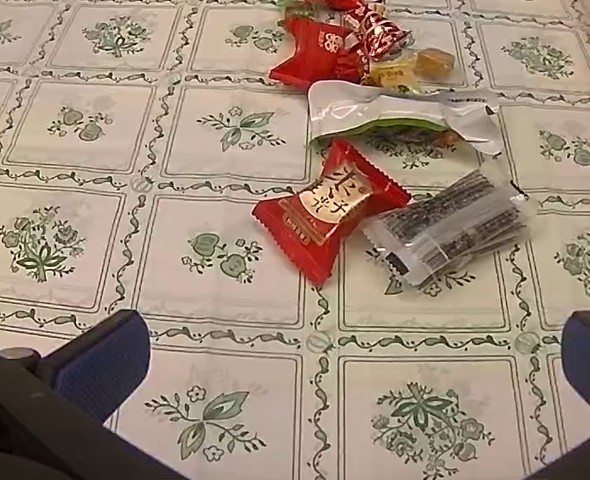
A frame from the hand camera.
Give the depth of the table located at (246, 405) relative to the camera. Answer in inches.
11.2 in

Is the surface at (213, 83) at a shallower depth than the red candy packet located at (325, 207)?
no

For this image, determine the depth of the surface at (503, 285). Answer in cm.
31.7 cm

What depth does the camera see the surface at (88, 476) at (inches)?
2.7 in

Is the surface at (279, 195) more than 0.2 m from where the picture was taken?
yes

